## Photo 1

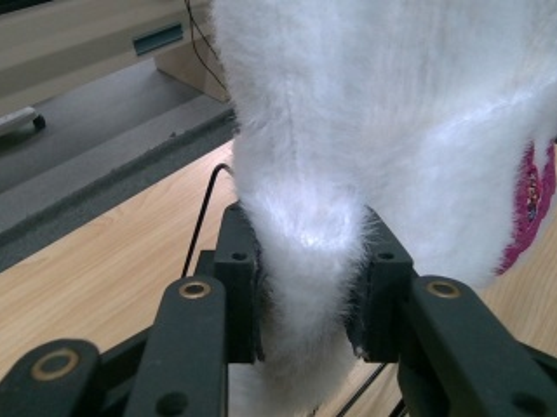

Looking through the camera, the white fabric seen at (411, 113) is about 97 millimeters away.
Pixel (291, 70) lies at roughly 77 millimeters from the camera.
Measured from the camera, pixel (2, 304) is 356 millimeters away.
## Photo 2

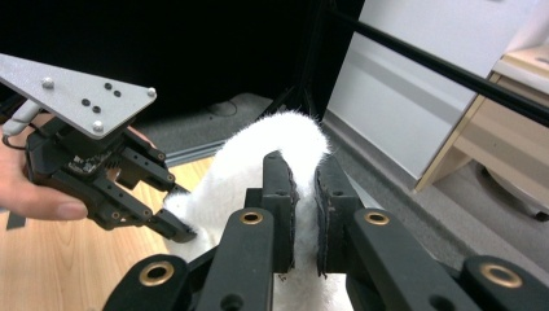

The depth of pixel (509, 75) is 1010 millimeters.
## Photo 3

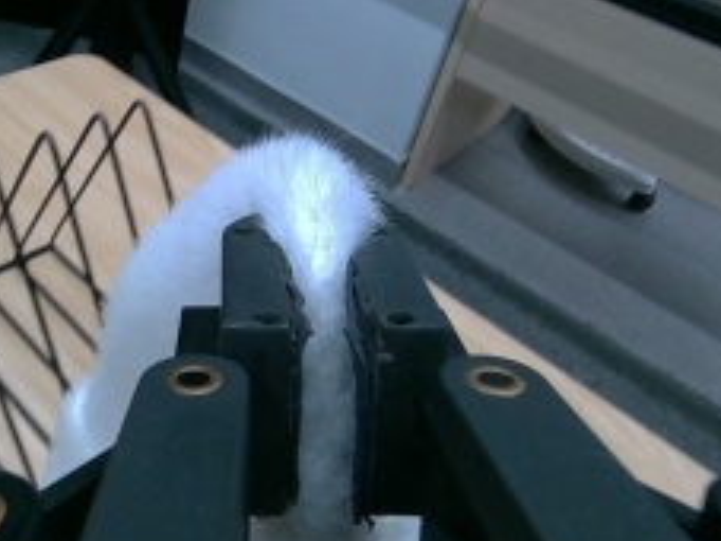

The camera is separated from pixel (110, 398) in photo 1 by 59 millimeters.
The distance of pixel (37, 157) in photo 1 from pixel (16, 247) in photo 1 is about 466 millimeters.
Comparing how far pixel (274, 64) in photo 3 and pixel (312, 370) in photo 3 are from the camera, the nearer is pixel (312, 370) in photo 3.
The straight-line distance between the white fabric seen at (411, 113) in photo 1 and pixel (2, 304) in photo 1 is 421 millimeters.
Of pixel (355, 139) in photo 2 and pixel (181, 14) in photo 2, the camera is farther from pixel (355, 139) in photo 2.
